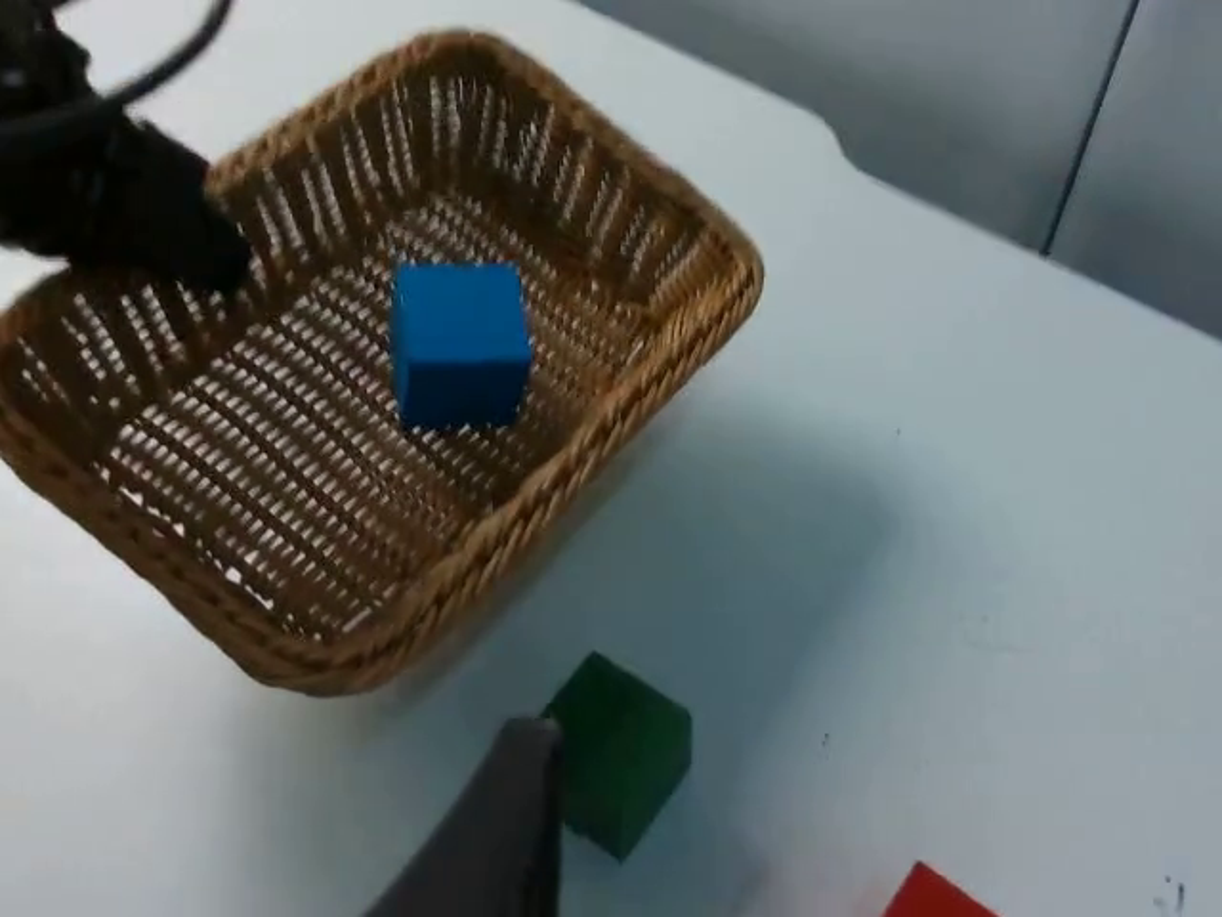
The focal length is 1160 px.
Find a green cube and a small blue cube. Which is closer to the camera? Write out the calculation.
Green cube: pixel (625, 755), depth ≈ 43.9 cm
Small blue cube: pixel (461, 342), depth ≈ 48.4 cm
Compare the depths: 43.9 < 48.4
Closer to the camera: green cube
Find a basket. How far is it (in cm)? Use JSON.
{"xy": [222, 440], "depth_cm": 49.9}
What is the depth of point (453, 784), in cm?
48.6
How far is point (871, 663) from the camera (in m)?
0.517
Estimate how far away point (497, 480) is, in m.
0.509
